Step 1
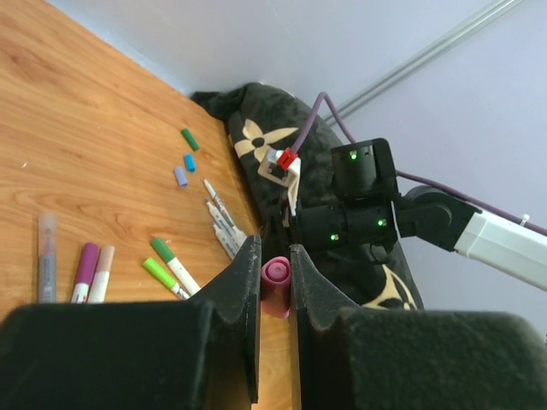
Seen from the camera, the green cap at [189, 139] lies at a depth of 58.2cm.
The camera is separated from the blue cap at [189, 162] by 53.8cm.
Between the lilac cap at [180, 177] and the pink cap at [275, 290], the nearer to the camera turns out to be the pink cap.
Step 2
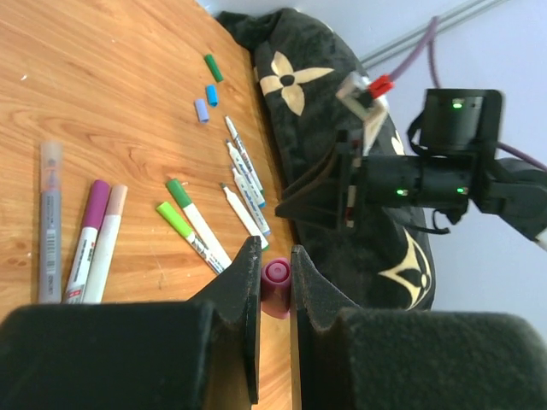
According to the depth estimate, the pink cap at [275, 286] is 12.0cm from the camera.
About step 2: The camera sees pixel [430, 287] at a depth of 57.1cm.
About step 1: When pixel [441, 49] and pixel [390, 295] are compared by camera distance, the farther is pixel [441, 49].
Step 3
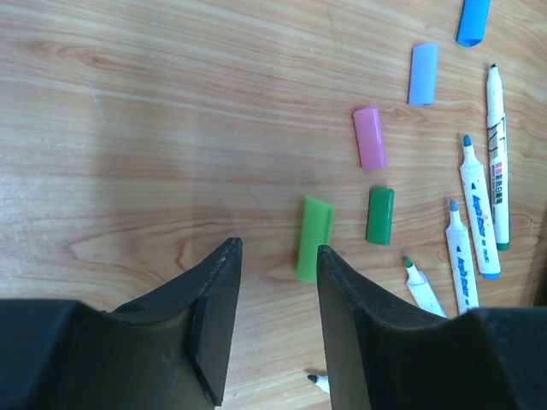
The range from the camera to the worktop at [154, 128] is 12.8cm.
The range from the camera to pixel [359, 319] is 7.0cm.
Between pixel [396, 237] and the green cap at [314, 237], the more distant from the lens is pixel [396, 237].
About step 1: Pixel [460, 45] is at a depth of 85.9cm.
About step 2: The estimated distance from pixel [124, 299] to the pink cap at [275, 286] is 18.4cm.
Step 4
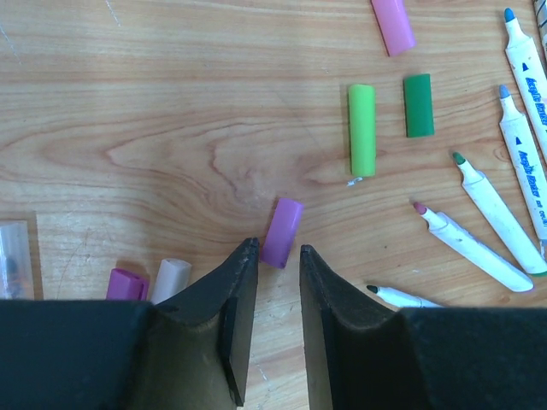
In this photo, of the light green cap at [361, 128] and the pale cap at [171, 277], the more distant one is the light green cap.
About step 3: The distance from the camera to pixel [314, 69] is 15.4cm.
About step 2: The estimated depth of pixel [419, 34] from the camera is 82.2cm.
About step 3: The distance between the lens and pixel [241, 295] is 15.9cm.
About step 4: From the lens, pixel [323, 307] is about 7.7cm away.
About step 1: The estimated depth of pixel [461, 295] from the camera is 75.3cm.
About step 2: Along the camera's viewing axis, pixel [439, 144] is 33.2cm out.
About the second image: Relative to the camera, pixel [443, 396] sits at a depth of 3.0cm.
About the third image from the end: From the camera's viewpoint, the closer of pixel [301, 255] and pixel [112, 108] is pixel [301, 255].
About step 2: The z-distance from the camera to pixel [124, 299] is 25.5cm.
